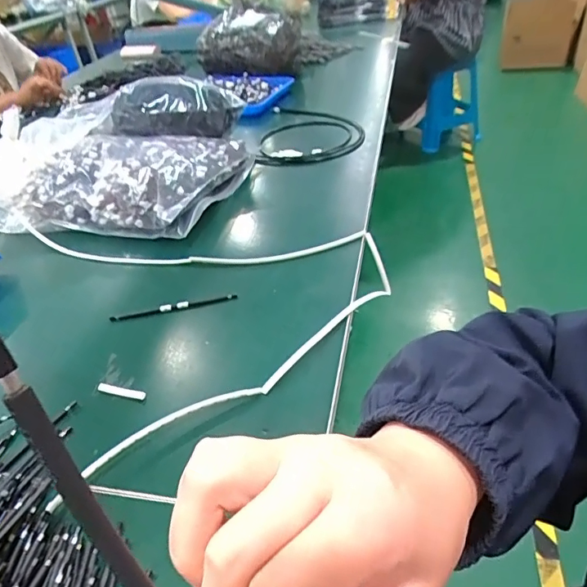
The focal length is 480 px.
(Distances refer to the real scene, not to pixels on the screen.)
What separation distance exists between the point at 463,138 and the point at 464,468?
2813mm

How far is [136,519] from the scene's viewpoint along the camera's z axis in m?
0.39

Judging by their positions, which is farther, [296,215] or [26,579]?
[296,215]

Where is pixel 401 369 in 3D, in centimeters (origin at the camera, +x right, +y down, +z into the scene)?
(6.8, 4.8, 30.5)

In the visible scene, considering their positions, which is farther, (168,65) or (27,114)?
(168,65)

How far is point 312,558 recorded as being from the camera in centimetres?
13.8

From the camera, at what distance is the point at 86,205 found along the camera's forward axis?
759mm

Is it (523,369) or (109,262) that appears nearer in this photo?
(523,369)

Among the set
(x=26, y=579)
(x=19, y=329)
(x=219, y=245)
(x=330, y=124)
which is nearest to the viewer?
(x=26, y=579)

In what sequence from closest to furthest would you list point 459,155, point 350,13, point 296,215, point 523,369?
point 523,369
point 296,215
point 350,13
point 459,155

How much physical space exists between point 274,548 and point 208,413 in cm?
32.2

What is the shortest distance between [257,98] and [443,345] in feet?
3.59

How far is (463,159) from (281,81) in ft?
5.21

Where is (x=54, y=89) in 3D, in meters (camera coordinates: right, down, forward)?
(-0.631, -0.538, 1.262)

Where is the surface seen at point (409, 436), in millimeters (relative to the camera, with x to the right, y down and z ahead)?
(55, 68, 227)

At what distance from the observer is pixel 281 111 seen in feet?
3.85

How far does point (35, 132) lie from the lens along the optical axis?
0.94 meters

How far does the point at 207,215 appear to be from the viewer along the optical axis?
783 millimetres

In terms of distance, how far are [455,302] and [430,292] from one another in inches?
4.25

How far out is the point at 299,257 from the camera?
2.163ft

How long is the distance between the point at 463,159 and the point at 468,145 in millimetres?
99

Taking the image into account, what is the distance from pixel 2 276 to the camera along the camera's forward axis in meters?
0.74

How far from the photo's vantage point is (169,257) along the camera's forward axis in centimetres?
70.5
